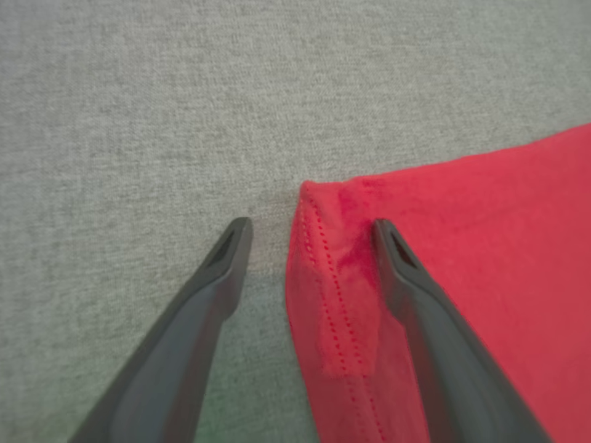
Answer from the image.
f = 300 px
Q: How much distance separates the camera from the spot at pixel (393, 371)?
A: The spot at pixel (393, 371) sits 9.5 cm from the camera.
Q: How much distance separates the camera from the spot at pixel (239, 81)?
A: The spot at pixel (239, 81) sits 11.0 cm from the camera.
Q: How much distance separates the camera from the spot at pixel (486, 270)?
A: The spot at pixel (486, 270) sits 10.8 cm from the camera.
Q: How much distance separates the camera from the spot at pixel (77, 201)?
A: The spot at pixel (77, 201) sits 9.1 cm from the camera.
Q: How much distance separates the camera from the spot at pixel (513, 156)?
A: The spot at pixel (513, 156) sits 12.3 cm from the camera.
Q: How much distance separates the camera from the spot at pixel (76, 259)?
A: The spot at pixel (76, 259) sits 8.7 cm from the camera.
